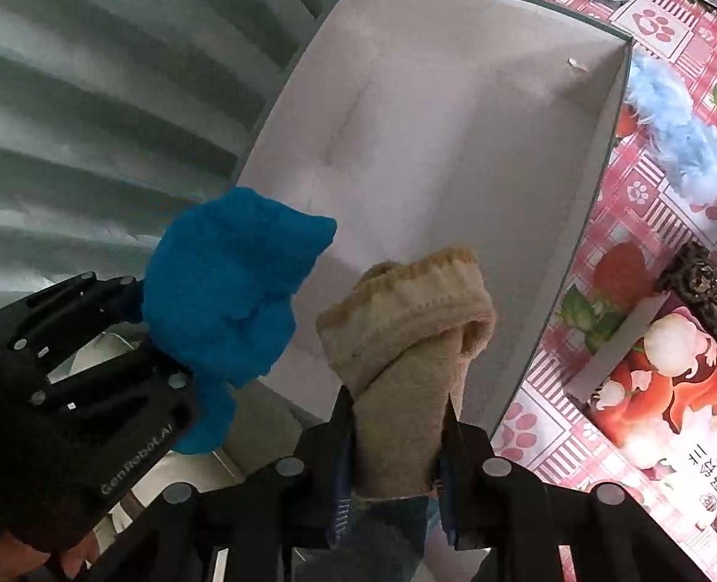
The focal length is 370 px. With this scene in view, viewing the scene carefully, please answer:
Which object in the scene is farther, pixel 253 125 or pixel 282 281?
pixel 253 125

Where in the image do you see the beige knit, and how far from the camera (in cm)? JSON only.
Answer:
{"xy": [408, 347], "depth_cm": 9.9}

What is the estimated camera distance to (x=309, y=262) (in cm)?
13.6

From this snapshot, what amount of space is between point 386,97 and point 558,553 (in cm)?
32.3

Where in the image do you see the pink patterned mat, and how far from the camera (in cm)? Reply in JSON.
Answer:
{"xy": [662, 189], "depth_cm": 20.6}

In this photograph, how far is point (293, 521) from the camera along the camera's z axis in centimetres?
6.5

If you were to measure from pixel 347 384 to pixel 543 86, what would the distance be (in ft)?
0.890

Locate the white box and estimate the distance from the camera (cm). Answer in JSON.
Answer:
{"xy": [571, 250], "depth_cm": 15.8}

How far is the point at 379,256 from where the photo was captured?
0.284 meters

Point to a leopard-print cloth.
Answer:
(716,297)

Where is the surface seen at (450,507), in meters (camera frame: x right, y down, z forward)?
(0.019, 0.046, 0.068)

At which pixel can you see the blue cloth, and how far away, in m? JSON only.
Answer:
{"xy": [226, 285], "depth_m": 0.119}

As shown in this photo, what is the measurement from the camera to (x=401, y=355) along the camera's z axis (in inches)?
3.88

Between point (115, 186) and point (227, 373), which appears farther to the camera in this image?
point (115, 186)

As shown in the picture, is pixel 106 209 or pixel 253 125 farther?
pixel 253 125

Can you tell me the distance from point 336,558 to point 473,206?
15.61 inches

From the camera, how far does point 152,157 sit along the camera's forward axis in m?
0.555

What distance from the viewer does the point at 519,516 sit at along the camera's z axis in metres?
0.056

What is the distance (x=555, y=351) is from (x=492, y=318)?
17.4 centimetres

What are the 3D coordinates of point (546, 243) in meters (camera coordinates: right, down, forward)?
(0.132, -0.034, 0.238)

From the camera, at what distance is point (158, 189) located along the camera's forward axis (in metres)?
0.617

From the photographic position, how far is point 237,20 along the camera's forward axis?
18.44 inches

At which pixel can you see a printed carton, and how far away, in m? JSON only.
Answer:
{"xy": [686, 406], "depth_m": 0.144}
